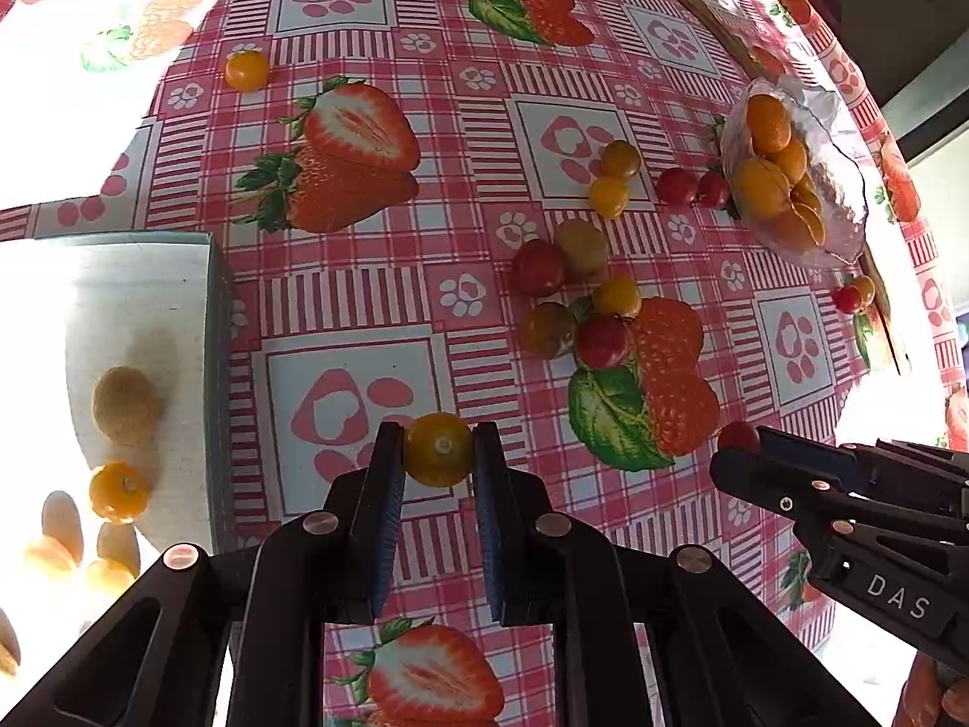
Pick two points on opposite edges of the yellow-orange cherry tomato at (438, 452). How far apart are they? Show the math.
True span ~ 2.1 cm
Opposite edges: (438, 412), (438, 488)
Span in pixels = 488 - 412 = 76 px
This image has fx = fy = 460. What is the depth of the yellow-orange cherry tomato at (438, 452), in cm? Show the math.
Distance = focal length * true span / span in pixels = 460 * 2.1 / 76 = 12.7 cm
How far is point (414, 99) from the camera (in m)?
0.210
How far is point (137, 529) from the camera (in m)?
0.133
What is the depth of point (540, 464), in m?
0.172
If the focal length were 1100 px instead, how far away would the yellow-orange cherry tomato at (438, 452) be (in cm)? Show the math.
Distance = focal length * true span / span in pixels = 1100 * 2.1 / 76 = 30.4 cm
